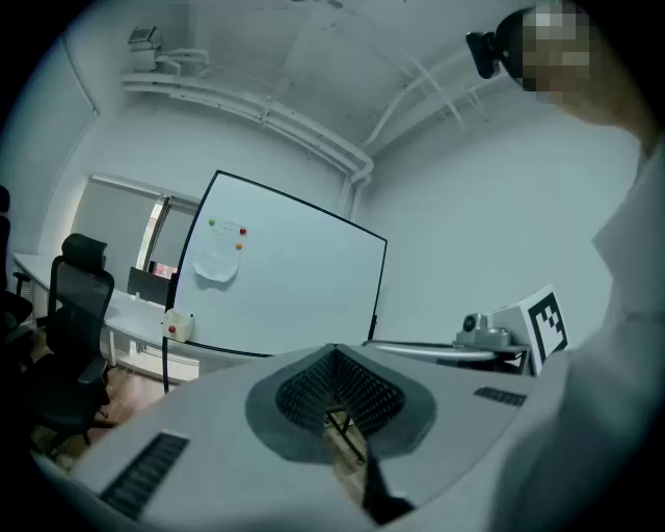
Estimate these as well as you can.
Tell me the distance from the camera to the whiteboard @ [290, 280]. A rough figure will do.
80 cm
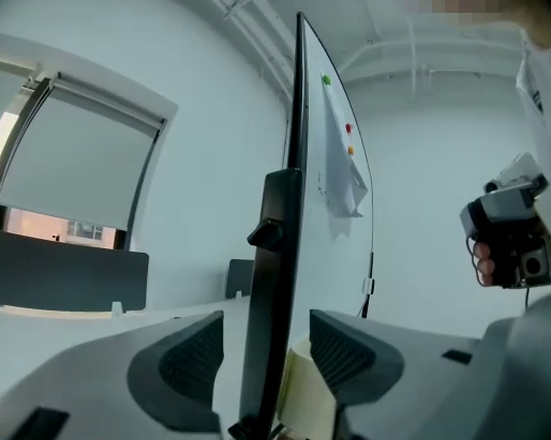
Tell me the distance from the camera to the black post @ [272, 312]. A rough figure will do.
12 cm
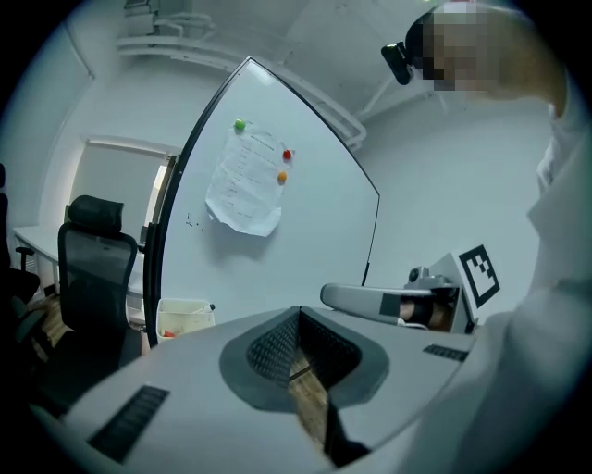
Tell me the distance from the camera to the board @ [305, 232]. A rough figure will do.
50 cm
